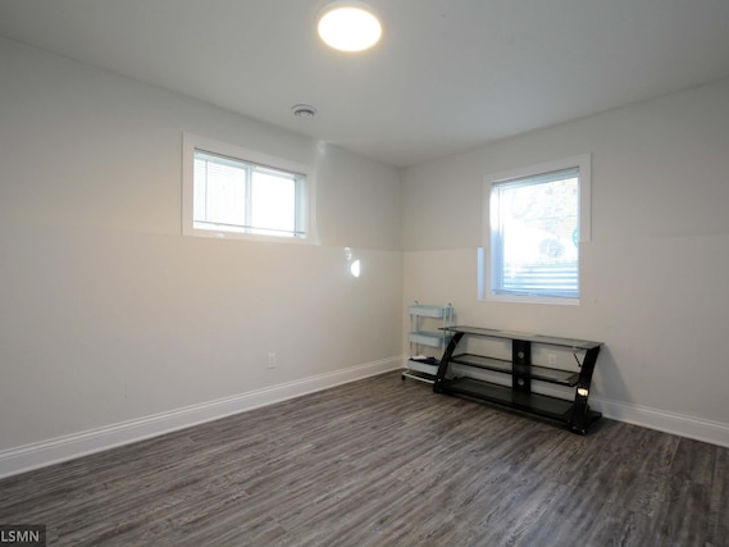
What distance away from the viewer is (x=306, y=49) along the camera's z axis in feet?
7.64

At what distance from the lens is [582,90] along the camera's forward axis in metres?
2.74

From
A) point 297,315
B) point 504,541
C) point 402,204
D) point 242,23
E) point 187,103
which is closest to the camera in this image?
point 504,541

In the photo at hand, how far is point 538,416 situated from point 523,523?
1.46 meters

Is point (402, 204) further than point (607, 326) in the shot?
Yes

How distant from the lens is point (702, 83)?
2.63 m

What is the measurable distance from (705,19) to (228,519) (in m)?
3.62

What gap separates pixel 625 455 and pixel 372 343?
2.60m

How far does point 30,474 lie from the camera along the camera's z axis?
2.22 meters

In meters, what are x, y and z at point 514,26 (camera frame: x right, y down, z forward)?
(0.85, -1.40, 2.07)

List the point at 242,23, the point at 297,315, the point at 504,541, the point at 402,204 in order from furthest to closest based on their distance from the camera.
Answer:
the point at 402,204, the point at 297,315, the point at 242,23, the point at 504,541

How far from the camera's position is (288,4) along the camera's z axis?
1947 mm

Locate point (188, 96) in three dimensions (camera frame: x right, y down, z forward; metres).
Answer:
(-1.39, -1.41, 2.96)

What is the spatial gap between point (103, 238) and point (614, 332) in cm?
395

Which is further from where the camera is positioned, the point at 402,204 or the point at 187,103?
the point at 402,204

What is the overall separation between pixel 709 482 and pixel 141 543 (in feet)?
9.84

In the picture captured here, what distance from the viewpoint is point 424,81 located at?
2.66 m

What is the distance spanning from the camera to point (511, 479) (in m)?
2.14

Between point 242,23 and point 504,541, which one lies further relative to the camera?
point 242,23

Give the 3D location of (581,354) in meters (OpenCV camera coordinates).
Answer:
(1.90, 0.71, 3.18)

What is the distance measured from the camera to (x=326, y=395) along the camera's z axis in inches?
144

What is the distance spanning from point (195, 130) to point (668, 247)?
3.80m

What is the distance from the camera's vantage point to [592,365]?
9.53 feet
